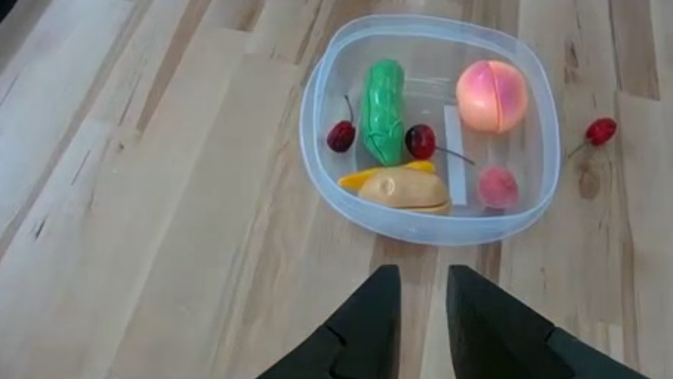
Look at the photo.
Operator: How far from the point at (88,306) is the point at (70,211) in mm? No need to be exact.
Robot: Looks like 66 millimetres.
Operator: What distance separates the point at (17,321) from the camera in mm? No need to be exact.
Robot: Approximately 294 millimetres.
Operator: Is it the point at (387,320) or the point at (88,306) that's farther from the camera?
Robot: The point at (88,306) is the more distant one.
